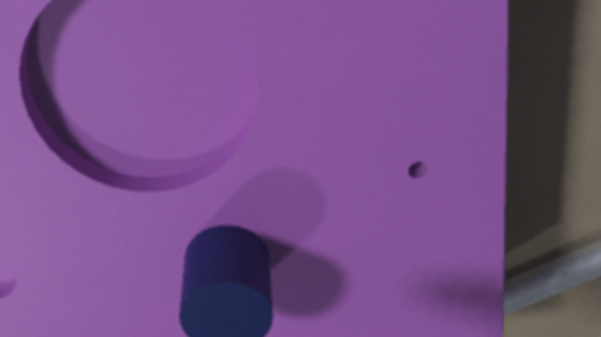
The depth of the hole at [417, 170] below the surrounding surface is 0.2 inches.
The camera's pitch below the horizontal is 58°.
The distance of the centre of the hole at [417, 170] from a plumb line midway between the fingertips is 2.1 inches.
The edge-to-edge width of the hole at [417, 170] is 0.2 inches.
